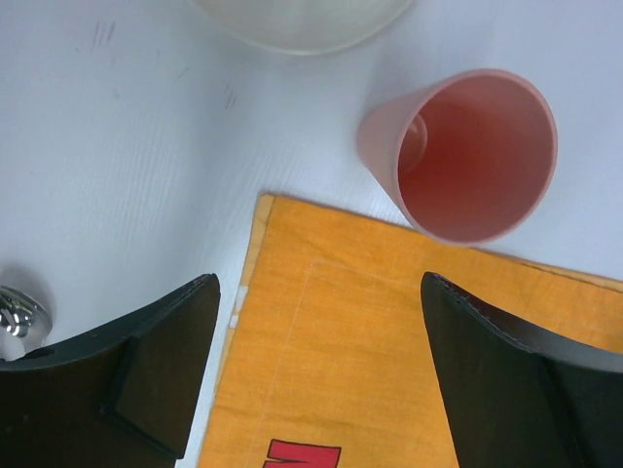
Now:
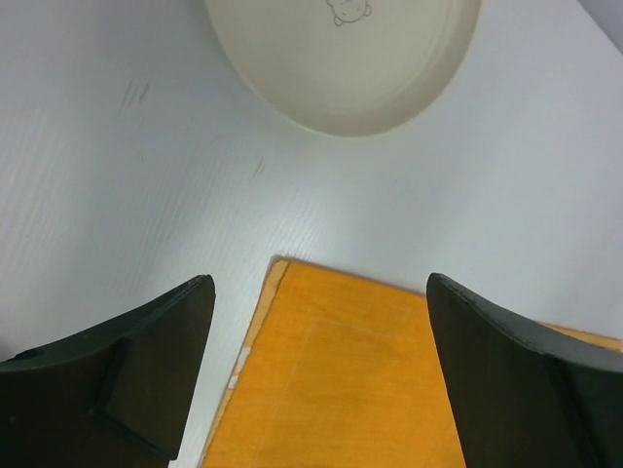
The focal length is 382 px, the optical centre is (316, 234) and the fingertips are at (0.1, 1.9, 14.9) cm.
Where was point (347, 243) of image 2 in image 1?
[333, 170]
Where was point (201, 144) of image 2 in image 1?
[170, 79]
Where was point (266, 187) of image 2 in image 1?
[240, 117]
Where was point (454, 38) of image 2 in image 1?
out of view
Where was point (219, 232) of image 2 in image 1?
[200, 166]
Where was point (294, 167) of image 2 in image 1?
[266, 93]
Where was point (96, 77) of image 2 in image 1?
[66, 21]
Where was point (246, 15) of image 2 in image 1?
out of view
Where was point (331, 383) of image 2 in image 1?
[340, 332]
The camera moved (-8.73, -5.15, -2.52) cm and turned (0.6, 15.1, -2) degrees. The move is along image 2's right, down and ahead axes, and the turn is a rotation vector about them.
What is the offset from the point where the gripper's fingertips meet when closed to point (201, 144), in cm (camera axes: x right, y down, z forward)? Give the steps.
Same point in image 1: (170, 79)
Lens distortion: small
Without the rotation = (170, 79) rotated by (-0.6, -15.1, 2) degrees = (46, 53)
Parallax in x = 46 − 201 = -155 px
Pixels from centre = 46 − 316 = -270 px
Depth = (focal length × move right − pixels from centre × move ahead) / parallax = (382 × (-8.73) − (-270) × (-2.52)) / (-155) = (-3334.86 − 680.4) / (-155) = -4015.26 / (-155) = 25.9 cm
Right of the camera = (x − centre x) × depth / focal length = (201 − 316) × 25.9 / 382 = -7.8 cm
Down from the camera = (y − centre y) × depth / focal length = (144 − 234) × 25.9 / 382 = -6.1 cm
From the fingertips = (right, down, depth) − fingertips = (-7.8, -6.1, 25.9) − (0.1, 1.9, 14.9) = (-7.9, -8.0, 11.0) cm
Between the fingers? no
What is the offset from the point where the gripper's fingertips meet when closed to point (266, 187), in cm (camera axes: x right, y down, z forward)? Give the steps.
Same point in image 1: (240, 117)
Lens distortion: small
Without the rotation = (240, 117) rotated by (-0.6, -15.1, 2) degrees = (132, 106)
Parallax in x = 132 − 266 = -134 px
Pixels from centre = 132 − 316 = -184 px
Depth = (focal length × move right − pixels from centre × move ahead) / parallax = (382 × (-8.73) − (-184) × (-2.52)) / (-134) = (-3334.86 − 463.68) / (-134) = -3798.54 / (-134) = 28.3 cm
Right of the camera = (x − centre x) × depth / focal length = (266 − 316) × 28.3 / 382 = -3.7 cm
Down from the camera = (y − centre y) × depth / focal length = (187 − 234) × 28.3 / 382 = -3.5 cm
From the fingertips = (right, down, depth) − fingertips = (-3.7, -3.5, 28.3) − (0.1, 1.9, 14.9) = (-3.8, -5.4, 13.4) cm
Between the fingers? no
